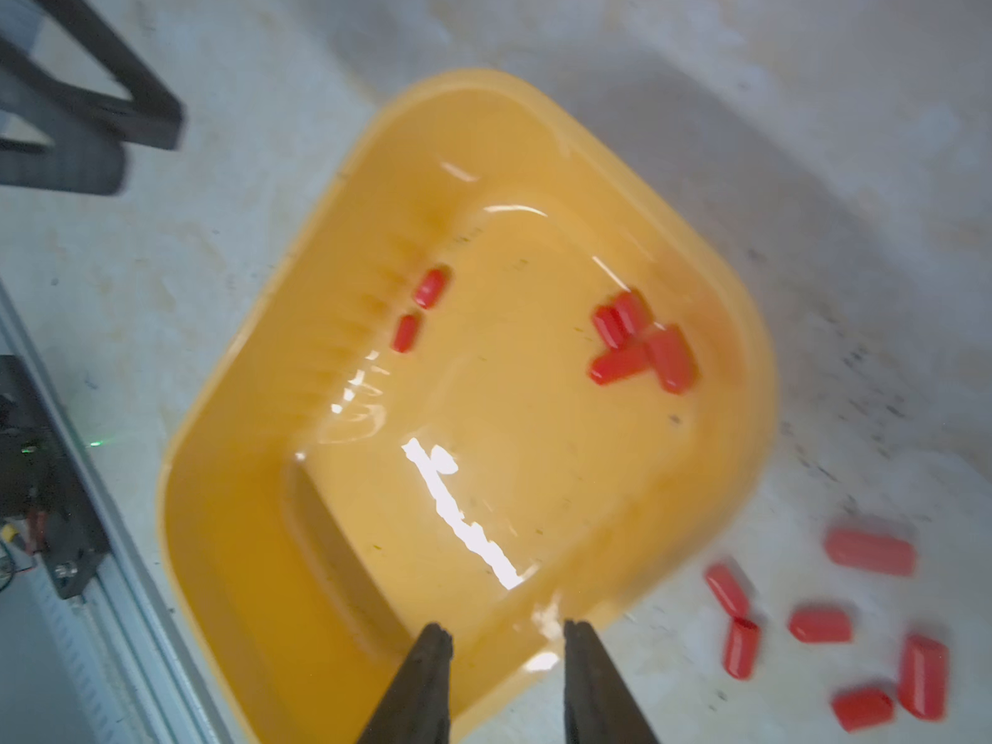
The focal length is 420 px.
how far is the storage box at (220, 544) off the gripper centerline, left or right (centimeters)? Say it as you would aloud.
Left by fourteen centimetres.

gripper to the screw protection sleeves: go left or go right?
Right.

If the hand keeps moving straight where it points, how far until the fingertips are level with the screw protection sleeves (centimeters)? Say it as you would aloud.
Four centimetres.

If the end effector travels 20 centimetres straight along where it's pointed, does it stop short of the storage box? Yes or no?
No.

